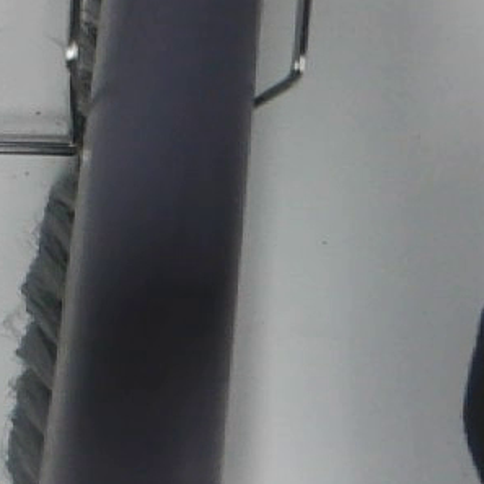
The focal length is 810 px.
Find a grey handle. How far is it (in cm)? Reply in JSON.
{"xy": [167, 116], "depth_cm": 14.6}
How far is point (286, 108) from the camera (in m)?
0.251
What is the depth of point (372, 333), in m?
0.253
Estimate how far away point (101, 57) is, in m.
0.156
